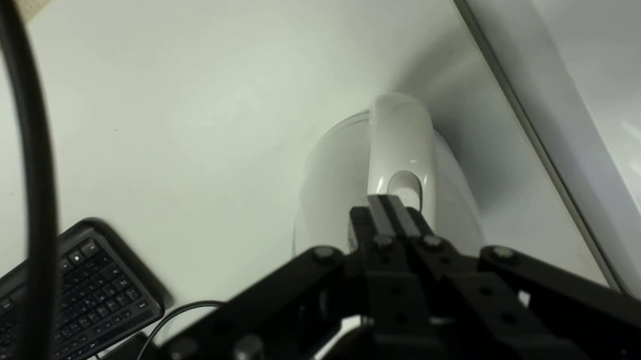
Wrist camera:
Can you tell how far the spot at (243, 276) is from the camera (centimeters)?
Looks like 54.9 cm.
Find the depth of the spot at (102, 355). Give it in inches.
I'd say 23.9 in.
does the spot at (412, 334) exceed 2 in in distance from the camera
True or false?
True.
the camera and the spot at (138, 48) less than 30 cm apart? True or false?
False.
